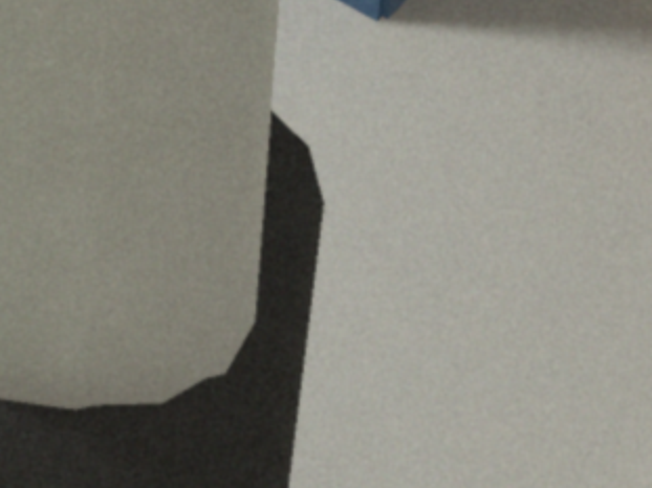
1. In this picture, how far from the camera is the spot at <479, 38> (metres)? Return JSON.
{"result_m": 0.696}
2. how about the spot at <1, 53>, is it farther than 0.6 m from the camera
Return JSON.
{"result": false}
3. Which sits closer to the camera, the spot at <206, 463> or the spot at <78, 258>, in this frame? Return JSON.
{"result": "spot at <78, 258>"}
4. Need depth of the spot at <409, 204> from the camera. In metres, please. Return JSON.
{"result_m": 0.650}
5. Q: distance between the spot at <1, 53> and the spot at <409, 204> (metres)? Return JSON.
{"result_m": 0.392}
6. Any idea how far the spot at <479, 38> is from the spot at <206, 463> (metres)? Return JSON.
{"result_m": 0.368}
